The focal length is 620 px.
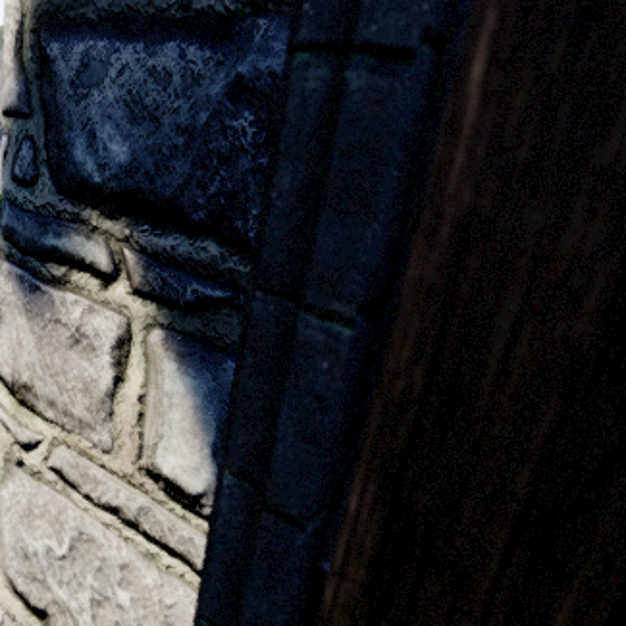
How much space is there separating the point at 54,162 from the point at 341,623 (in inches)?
46.8

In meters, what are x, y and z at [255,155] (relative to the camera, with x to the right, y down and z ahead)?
(-0.10, -0.25, 1.04)

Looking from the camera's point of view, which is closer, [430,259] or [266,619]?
[430,259]

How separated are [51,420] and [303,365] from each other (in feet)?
3.77

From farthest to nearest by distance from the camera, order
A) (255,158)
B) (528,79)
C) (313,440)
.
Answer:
(255,158)
(313,440)
(528,79)

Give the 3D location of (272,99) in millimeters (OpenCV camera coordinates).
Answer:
(-68, -333, 1008)

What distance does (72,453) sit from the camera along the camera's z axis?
1405mm

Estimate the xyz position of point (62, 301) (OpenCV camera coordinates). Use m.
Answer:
(-0.56, -0.02, 1.34)

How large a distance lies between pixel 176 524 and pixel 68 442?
0.36m

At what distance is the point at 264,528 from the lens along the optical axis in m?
0.53

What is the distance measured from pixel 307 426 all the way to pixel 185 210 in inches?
28.6

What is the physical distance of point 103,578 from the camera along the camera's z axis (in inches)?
55.8

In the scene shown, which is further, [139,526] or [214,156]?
[139,526]

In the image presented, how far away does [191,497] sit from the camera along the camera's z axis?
1224 mm

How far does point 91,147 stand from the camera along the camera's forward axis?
4.03 feet

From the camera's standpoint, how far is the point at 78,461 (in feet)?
4.59

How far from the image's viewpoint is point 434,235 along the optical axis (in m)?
0.31

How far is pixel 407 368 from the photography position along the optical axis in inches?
12.8

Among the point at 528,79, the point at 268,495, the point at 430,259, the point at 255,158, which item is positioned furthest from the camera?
the point at 255,158

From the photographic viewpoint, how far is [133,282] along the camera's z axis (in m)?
1.22

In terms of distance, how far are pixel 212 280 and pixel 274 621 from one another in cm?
69

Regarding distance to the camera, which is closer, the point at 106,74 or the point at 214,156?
the point at 214,156

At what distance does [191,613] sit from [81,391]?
0.55 m
